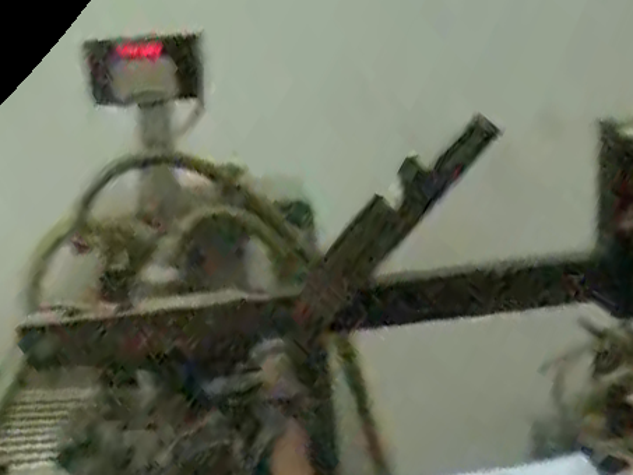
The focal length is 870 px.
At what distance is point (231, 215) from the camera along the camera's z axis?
43.06 inches

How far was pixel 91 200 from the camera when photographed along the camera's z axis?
40.08 inches

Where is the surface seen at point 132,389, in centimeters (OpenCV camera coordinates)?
(-17.8, 14.6, 84.8)

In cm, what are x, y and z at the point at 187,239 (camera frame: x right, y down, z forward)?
(-16.2, 0.3, 110.7)

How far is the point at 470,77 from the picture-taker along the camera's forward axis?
2.933ft

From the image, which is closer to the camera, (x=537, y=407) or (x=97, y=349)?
(x=97, y=349)

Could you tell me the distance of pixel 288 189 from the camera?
1.350m

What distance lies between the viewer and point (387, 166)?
1.122 meters

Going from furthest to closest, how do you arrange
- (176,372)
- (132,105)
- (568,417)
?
1. (132,105)
2. (568,417)
3. (176,372)

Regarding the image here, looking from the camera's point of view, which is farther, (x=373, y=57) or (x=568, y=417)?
(x=373, y=57)

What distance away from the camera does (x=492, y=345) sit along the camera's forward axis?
3.071ft

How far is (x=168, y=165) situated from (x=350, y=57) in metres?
0.274

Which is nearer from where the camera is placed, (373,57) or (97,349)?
(97,349)

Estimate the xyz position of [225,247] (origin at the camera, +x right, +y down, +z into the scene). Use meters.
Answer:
(-0.114, 0.013, 1.101)

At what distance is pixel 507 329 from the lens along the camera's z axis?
35.35 inches

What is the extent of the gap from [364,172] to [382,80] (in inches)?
6.49

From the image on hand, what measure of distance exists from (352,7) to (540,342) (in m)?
0.467

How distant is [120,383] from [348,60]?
531 millimetres

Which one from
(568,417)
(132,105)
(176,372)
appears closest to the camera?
(176,372)

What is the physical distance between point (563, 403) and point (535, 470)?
98mm

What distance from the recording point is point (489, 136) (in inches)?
32.37

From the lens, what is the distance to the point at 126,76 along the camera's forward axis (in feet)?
3.346

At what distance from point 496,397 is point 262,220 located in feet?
1.248
